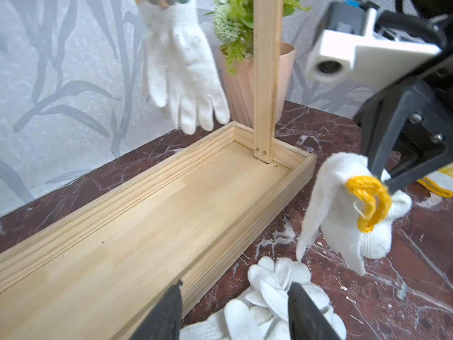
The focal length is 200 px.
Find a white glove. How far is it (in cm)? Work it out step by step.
Location: (182, 84)
Opposite edges: (143, 75), (212, 55)
Size in pixels = √((212 - 143)² + (75 - 55)²) = 72 px
Real size ≈ 9.0 cm
Distance = focal length · real size / size in pixels = 200 · 9.0 / 72 = 25.0 cm
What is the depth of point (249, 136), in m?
0.507
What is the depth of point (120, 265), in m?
0.318
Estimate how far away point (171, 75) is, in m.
0.258
